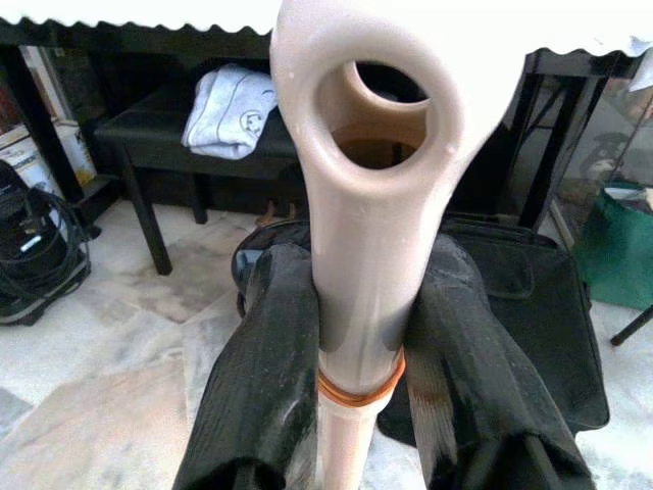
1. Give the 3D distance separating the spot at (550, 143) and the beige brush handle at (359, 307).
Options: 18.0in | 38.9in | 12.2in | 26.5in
38.9in
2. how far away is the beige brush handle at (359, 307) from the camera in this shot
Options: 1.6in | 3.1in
3.1in
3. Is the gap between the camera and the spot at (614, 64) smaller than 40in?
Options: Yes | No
Yes
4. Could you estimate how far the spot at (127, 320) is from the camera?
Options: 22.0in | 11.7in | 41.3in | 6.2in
41.3in
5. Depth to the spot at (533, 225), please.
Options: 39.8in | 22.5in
39.8in
